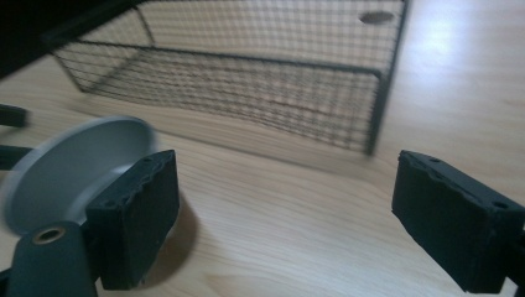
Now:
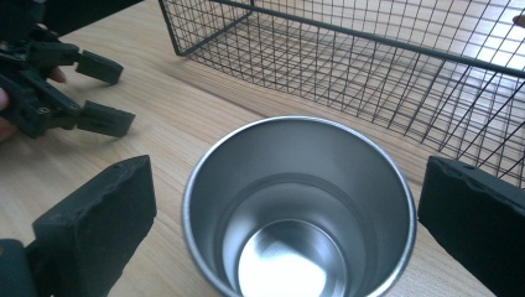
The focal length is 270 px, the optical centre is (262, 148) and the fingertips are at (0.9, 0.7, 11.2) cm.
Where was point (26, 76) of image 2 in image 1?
out of view
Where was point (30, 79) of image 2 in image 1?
out of view
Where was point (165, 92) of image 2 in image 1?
[70, 125]
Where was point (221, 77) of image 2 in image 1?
[124, 105]
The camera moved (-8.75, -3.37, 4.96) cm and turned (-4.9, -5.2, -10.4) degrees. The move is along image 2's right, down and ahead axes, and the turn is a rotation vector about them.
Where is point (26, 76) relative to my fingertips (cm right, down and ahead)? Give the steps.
In image 1: out of view, so can't triangulate
Depth by eye ~ 20.1 cm
Right of the camera = (x - centre x) * depth / focal length = (26 - 262) * 20.1 / 270 = -17.6 cm
Down from the camera = (y - centre y) * depth / focal length = (76 - 148) * 20.1 / 270 = -5.4 cm
From the fingertips = (right, down, depth) - fingertips = (-17.6, -5.4, 20.1) - (0.9, 0.7, 11.2) = (-18.5, -6.1, 8.9) cm
Is that point where the fingertips would close? no
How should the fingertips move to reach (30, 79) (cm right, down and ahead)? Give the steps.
In image 1: out of view, so can't triangulate
Depth by eye ~ 20.0 cm
Right of the camera = (x - centre x) * depth / focal length = (30 - 262) * 20.0 / 270 = -17.2 cm
Down from the camera = (y - centre y) * depth / focal length = (79 - 148) * 20.0 / 270 = -5.1 cm
From the fingertips = (right, down, depth) - fingertips = (-17.2, -5.1, 20.0) - (0.9, 0.7, 11.2) = (-18.1, -5.8, 8.8) cm
Is that point where the fingertips would close? no
